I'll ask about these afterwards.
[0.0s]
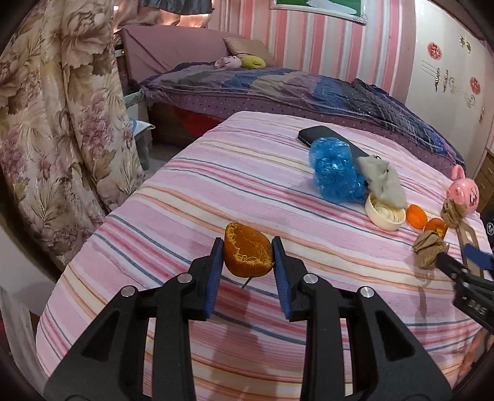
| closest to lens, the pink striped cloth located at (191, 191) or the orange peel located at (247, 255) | the orange peel |
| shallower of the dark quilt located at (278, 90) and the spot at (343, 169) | the spot at (343, 169) |
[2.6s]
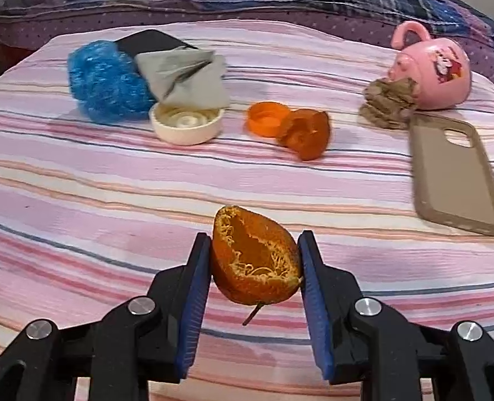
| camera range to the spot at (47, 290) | 161 mm |
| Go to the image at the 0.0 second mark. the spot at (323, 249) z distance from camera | 167 mm |
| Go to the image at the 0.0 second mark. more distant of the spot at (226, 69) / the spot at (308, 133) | the spot at (226, 69) |
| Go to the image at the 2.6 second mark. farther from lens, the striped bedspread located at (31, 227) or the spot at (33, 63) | the spot at (33, 63) |
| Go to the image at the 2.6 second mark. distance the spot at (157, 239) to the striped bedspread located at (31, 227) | 87 mm |
